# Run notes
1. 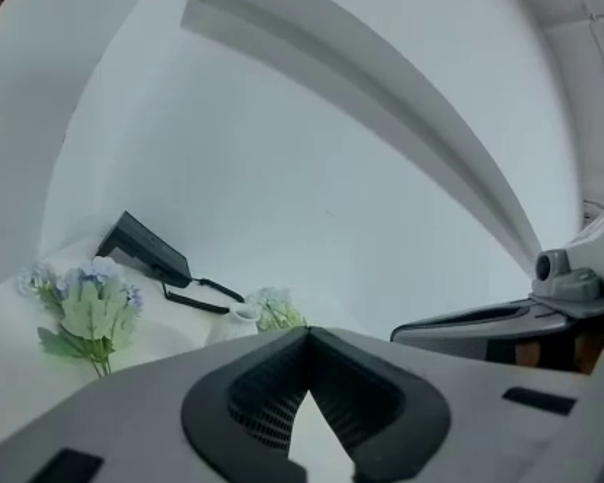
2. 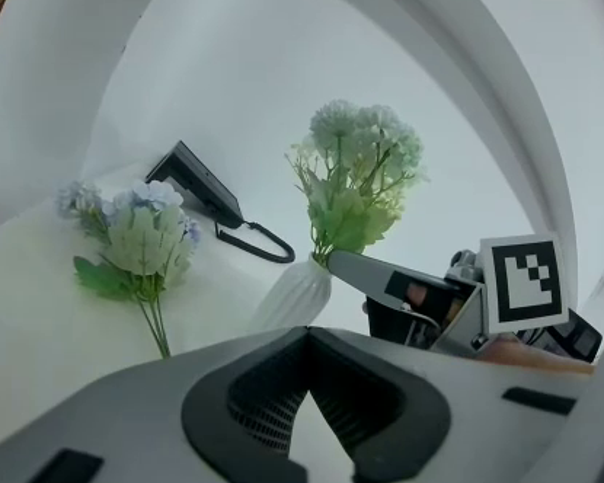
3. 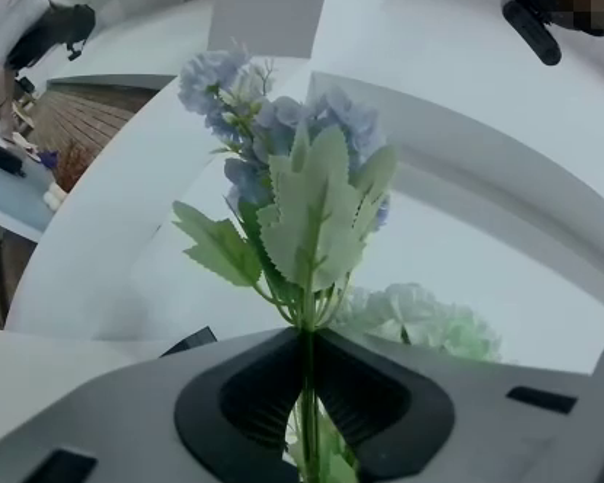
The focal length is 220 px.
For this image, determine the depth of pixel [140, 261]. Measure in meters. 0.308 m.
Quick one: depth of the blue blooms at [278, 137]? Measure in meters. 0.103 m.
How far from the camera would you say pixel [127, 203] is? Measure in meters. 0.351 m.
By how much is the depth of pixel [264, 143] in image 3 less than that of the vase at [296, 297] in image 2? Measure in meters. 0.114 m.
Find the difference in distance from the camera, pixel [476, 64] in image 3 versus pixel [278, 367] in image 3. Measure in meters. 0.327 m.
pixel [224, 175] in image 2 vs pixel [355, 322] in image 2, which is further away Pixel [224, 175] in image 2.
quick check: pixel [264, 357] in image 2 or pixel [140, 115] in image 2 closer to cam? Pixel [264, 357] in image 2.
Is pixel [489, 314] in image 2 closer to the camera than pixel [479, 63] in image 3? Yes.
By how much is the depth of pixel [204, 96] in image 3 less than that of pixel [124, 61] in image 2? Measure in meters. 0.100 m.
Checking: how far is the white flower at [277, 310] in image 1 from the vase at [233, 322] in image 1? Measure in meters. 0.152 m.
